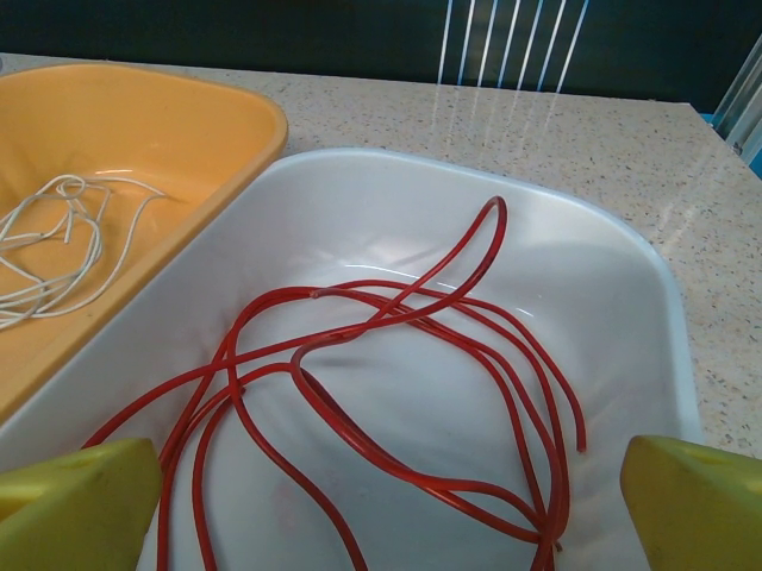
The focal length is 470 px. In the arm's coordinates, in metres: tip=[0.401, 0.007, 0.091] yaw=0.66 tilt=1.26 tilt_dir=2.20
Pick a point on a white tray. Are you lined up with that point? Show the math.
White tray: at (649, 280)
Where the gripper would land if it went straight down: below the image
Error right in the image ≈ 0.092 m
Error up in the image ≈ 0.075 m
Image right, in the arm's axes = (cos(yaw), sin(yaw)) = (cos(0.66), sin(0.66)) = (0.790, 0.613)
Image up, in the arm's axes = (-sin(yaw), cos(yaw)) = (-0.613, 0.790)
Move = error right * image right + error up * image up = 0.092 * (0.790, 0.613) + 0.075 * (-0.613, 0.790) = (0.027, 0.116) m
Goal = tip + move = (0.401, 0.007) + (0.027, 0.116) = (0.428, 0.123) m
Distance to move = sqrt(0.027^2 + 0.116^2) = 0.119 m
Lined up (within 0.02 m)? 0.119 >= 0.02, so no
